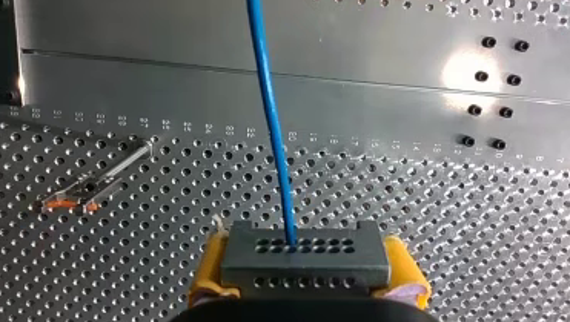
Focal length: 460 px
what depth is the point at (x=97, y=161) at
[cm] Round it. Leave out the unit. -> 45
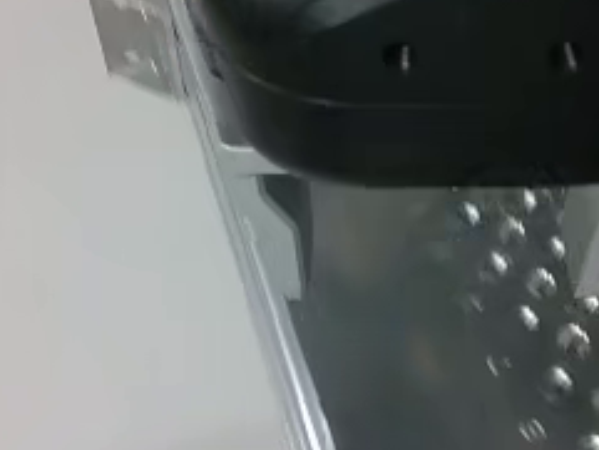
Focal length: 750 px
what depth is the point at (x=483, y=371) at
[cm] Round it. Leave out the unit. -> 20
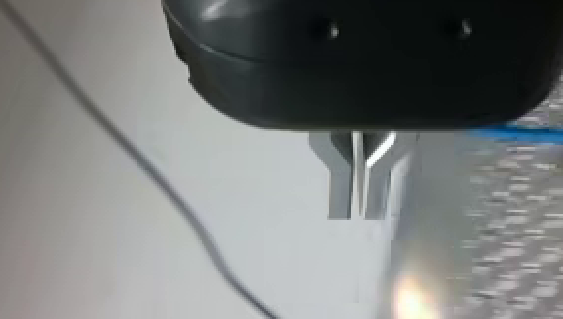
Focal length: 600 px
what depth is the point at (x=423, y=209) at
[cm] Round it. Leave out the unit. -> 37
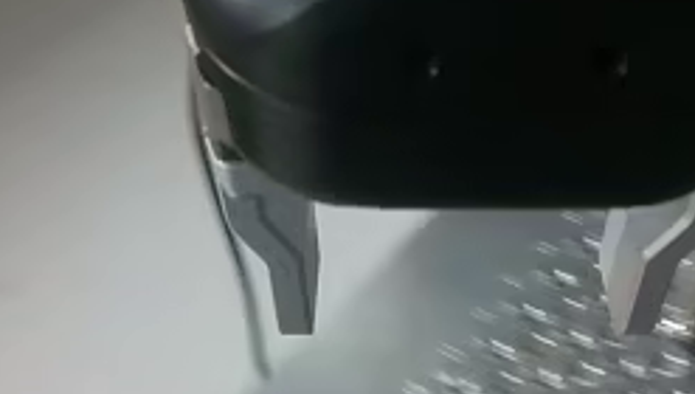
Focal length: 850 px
what depth is the point at (x=519, y=288) at
[cm] Round it. Leave out the unit. -> 32
